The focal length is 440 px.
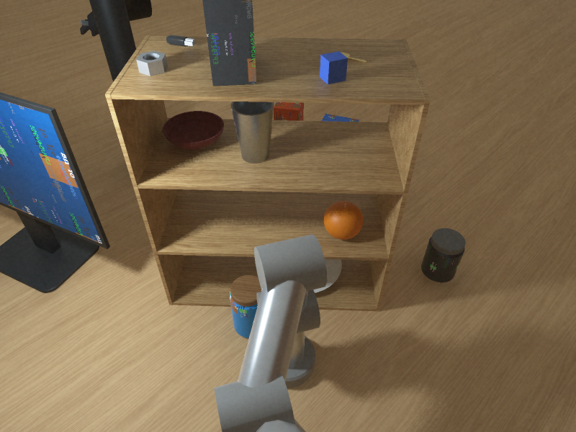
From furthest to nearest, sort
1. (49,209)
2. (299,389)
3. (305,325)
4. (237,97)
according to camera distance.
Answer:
(49,209), (299,389), (305,325), (237,97)

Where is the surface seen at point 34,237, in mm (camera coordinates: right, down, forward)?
(-597, 50, 1045)

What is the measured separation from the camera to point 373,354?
0.879m

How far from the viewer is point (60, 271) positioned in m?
1.019

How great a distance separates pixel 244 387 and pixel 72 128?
1.244 m

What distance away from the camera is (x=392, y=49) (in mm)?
738

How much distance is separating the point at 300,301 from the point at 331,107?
3.598ft

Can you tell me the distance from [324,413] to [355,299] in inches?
10.14

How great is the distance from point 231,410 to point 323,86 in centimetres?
45.0

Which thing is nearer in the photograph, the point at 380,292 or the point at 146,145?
the point at 146,145

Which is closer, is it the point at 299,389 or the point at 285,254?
the point at 285,254

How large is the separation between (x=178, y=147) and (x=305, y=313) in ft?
1.234

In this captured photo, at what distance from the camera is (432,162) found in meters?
1.345

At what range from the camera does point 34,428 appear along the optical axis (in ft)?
2.544

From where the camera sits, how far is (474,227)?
1.139m

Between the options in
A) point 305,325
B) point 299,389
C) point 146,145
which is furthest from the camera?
point 299,389

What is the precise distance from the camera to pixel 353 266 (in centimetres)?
103.6

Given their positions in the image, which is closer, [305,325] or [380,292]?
[305,325]

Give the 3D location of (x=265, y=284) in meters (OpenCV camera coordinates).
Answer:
(-0.032, 0.096, 0.621)

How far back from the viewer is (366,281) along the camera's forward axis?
3.293 ft

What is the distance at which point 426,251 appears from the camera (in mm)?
993

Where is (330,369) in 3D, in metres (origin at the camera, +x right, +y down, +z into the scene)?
(0.082, 0.296, 0.855)

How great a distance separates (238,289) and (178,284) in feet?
0.715
